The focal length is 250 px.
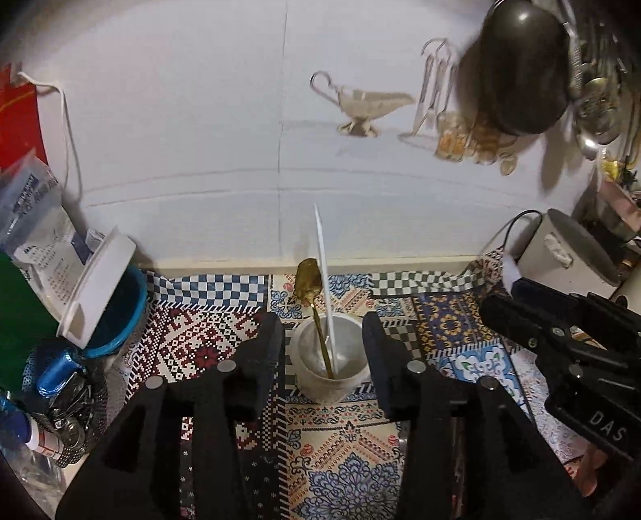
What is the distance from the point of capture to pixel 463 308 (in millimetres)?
415

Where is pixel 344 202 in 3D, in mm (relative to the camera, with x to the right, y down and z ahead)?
(35, -83, 355)

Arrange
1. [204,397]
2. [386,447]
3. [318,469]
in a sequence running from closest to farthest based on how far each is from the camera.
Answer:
1. [204,397]
2. [318,469]
3. [386,447]

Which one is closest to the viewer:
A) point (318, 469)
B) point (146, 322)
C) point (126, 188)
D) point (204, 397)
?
point (204, 397)

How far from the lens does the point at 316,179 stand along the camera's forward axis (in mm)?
326

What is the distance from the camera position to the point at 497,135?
0.29 meters

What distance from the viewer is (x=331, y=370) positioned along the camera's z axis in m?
0.27

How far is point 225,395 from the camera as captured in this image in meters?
0.07

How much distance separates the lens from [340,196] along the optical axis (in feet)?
1.14

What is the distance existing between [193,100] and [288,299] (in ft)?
1.07

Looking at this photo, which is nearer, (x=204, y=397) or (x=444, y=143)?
(x=204, y=397)

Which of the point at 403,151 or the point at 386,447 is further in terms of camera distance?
the point at 403,151

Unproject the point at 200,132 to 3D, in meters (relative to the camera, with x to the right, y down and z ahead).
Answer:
(-0.149, -0.158, 0.255)

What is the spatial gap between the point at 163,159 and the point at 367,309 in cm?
38.5

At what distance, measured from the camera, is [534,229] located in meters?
0.43

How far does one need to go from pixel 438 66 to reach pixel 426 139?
0.11 metres

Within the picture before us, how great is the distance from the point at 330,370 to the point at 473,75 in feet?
1.42

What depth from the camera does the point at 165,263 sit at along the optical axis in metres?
0.38

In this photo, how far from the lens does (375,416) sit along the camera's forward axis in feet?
0.89

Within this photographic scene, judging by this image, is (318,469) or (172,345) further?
(172,345)

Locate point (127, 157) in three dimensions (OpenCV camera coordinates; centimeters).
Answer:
(-27.1, -14.1, 25.1)

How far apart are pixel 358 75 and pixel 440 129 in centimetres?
13.8

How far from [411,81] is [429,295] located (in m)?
0.36
